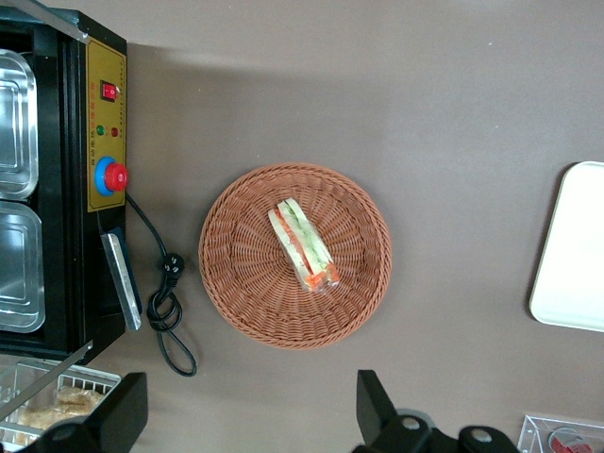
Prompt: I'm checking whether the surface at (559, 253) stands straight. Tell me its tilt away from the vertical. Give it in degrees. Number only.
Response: 84

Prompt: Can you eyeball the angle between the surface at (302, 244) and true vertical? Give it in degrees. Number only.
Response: 40

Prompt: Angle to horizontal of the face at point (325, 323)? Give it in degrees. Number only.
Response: 53

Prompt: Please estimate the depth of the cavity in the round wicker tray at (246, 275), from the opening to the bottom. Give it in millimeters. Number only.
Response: 45

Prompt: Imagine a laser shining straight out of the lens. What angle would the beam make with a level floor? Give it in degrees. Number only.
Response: 79

